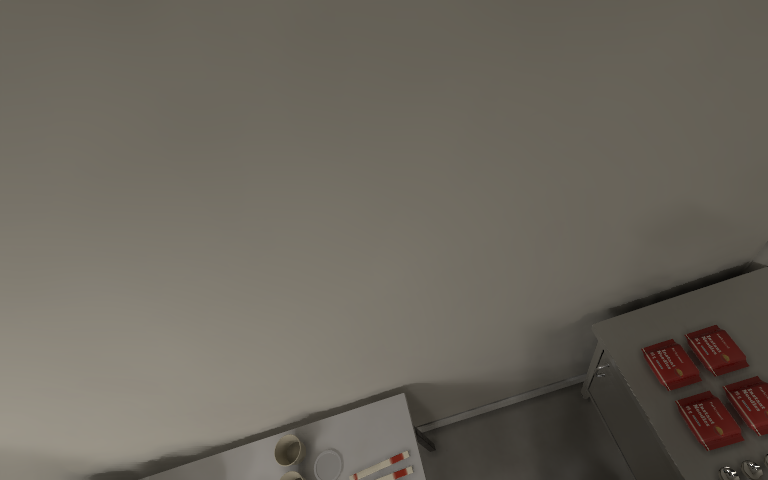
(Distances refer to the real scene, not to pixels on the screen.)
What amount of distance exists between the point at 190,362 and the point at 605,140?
1147mm

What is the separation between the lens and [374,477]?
1460mm

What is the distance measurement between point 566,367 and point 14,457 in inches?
84.86

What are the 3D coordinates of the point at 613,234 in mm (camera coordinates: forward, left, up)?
(1107, -611, 15)

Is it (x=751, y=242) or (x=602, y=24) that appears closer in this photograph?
(x=602, y=24)

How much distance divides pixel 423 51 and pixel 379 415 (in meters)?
1.356

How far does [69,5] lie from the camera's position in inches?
18.21

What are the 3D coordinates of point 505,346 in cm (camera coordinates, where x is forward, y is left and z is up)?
(156.9, -45.9, -40.2)

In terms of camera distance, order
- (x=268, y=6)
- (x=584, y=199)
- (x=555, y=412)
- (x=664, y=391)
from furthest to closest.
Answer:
(x=555, y=412)
(x=664, y=391)
(x=584, y=199)
(x=268, y=6)

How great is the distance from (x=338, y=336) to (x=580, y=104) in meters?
0.852

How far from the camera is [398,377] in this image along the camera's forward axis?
61.88 inches

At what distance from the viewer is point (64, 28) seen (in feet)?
1.569

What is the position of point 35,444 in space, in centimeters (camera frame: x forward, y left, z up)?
(132.1, 110.8, -65.0)

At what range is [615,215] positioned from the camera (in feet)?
3.406

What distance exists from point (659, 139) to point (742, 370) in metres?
0.880

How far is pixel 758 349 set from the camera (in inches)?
49.87

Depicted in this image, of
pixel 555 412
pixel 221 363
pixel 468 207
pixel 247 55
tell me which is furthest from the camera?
pixel 555 412

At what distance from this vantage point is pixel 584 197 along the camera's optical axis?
951mm

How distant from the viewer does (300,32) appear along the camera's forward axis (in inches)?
21.20

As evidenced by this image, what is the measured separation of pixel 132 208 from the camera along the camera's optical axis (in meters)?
0.695

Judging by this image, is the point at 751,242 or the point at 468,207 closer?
the point at 468,207

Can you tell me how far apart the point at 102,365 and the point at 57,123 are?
73.4 centimetres

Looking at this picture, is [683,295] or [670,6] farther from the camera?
[683,295]
